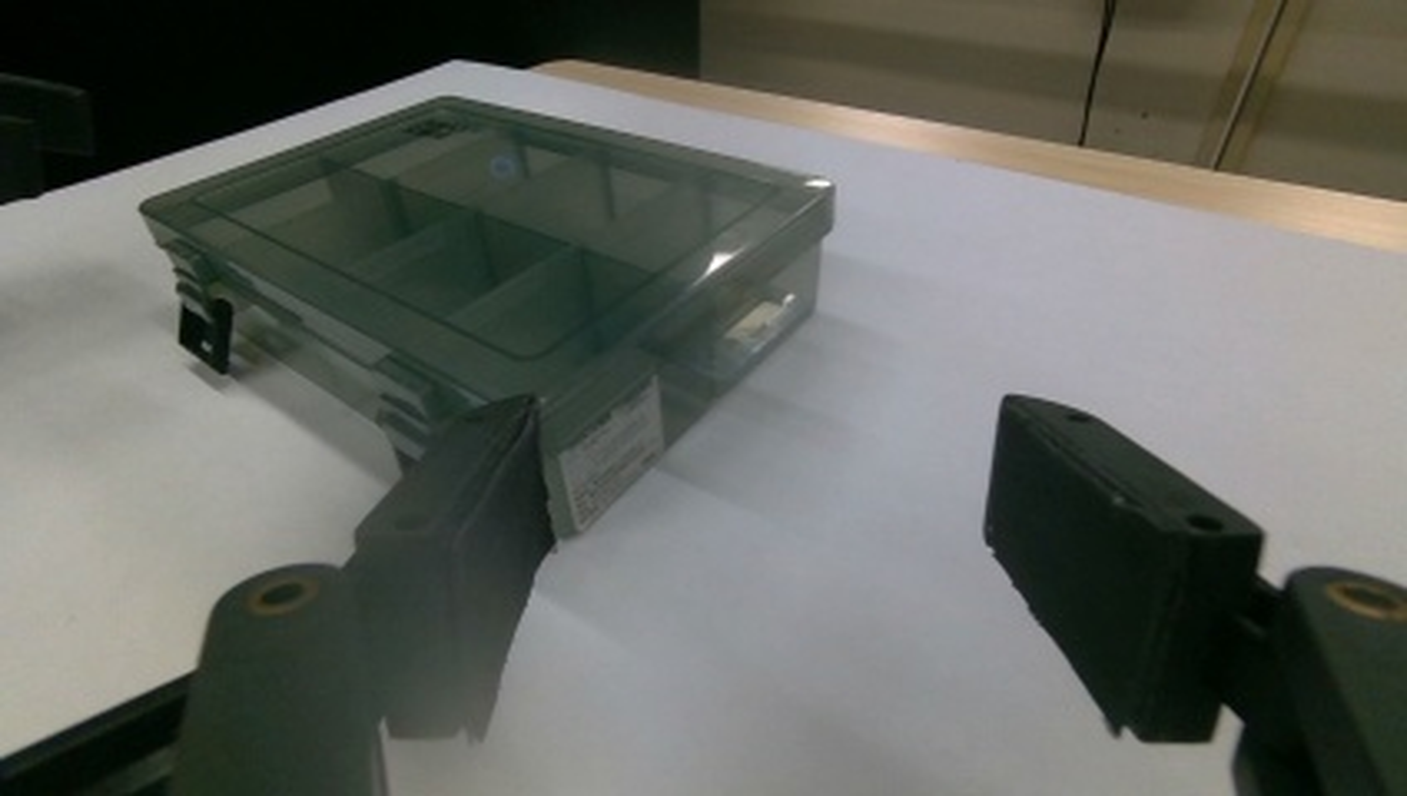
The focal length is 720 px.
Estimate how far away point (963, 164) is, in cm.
33.8
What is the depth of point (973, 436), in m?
0.200
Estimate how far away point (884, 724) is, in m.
0.139
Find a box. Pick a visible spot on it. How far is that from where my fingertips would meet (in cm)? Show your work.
Where the fingertips would meet: pixel (759, 439), depth ≈ 11.2 cm
Box: pixel (476, 253), depth ≈ 23.9 cm
Forward = object depth - fingertip depth = 23.9 - 11.2 = 12.7 cm
Right of the fingertips ≈ -8.4 cm
Down from the fingertips ≈ -5.4 cm
Straight-line distance = √(forward² + right² + down²) = √(12.7² + (-8.4)² + (-5.4)²) = 16.2 cm
